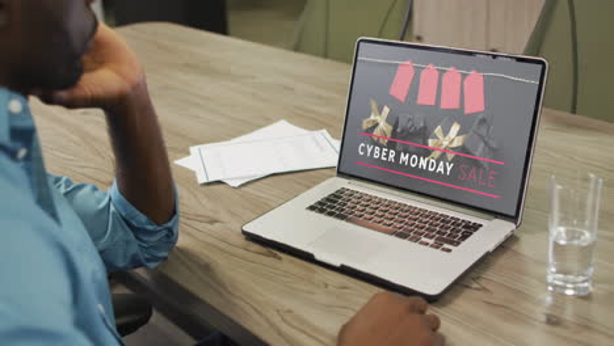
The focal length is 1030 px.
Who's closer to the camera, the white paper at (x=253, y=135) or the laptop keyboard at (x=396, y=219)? laptop keyboard
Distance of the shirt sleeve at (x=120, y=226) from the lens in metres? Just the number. 1.46
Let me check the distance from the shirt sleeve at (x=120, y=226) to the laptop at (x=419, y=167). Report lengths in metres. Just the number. 0.44
